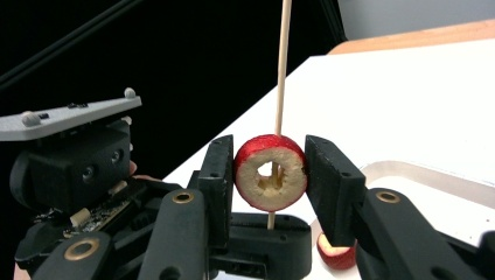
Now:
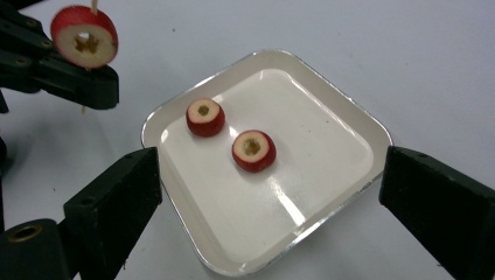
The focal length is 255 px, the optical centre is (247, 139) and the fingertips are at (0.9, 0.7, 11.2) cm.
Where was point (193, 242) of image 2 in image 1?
out of view
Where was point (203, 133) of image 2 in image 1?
[341, 266]
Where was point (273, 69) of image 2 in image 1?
[388, 176]
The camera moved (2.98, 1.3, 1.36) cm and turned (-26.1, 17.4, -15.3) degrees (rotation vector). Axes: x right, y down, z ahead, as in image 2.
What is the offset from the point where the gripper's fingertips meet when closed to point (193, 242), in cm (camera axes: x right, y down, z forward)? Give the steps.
Match in image 1: out of view, so can't triangulate
Depth ≈ 15.5 cm
Right of the camera = (x - centre x) × depth / focal length = (193 - 247) × 15.5 / 255 = -3.3 cm
Down from the camera = (y - centre y) × depth / focal length = (242 - 139) × 15.5 / 255 = 6.3 cm
Offset = (right, down, depth) - fingertips = (-3.3, 6.3, 15.5) - (0.9, 0.7, 11.2) = (-4.2, 5.6, 4.3) cm
Between the fingers? no
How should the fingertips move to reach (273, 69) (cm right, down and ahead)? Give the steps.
Match in image 1: (388, 176)
Lens distortion: small
With the camera's turn undone = (388, 176) rotated by (26.1, -17.4, 15.3) degrees = (302, 83)
Disparity in x = 302 - 273 = 29 px
Pixels from centre = 302 - 247 = 55 px
Depth = (focal length × move right - pixels from centre × move ahead) / disparity = (255 × 2.98 - 55 × 1.36) / 29 = (759.9 - 74.8) / 29 = 685.1 / 29 = 23.6 cm
Right of the camera = (x - centre x) × depth / focal length = (273 - 247) × 23.6 / 255 = 2.4 cm
Down from the camera = (y - centre y) × depth / focal length = (69 - 139) × 23.6 / 255 = -6.5 cm
Offset = (right, down, depth) - fingertips = (2.4, -6.5, 23.6) - (0.9, 0.7, 11.2) = (1.5, -7.2, 12.4) cm
Between the fingers? no
